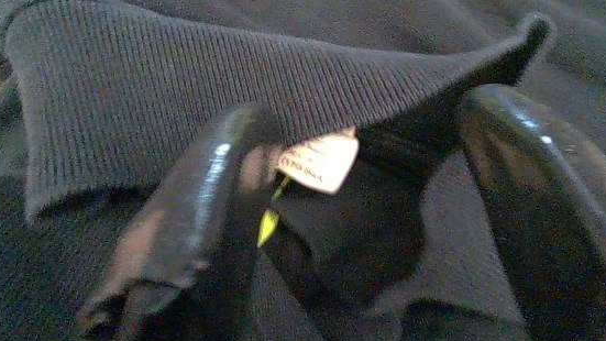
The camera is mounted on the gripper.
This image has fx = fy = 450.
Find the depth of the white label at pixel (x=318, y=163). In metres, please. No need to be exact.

Close to 0.11 metres.

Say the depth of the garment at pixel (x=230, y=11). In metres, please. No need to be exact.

It's about 0.14 metres away.

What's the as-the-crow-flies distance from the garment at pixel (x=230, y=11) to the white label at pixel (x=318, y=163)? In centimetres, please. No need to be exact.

That's roughly 6 centimetres.

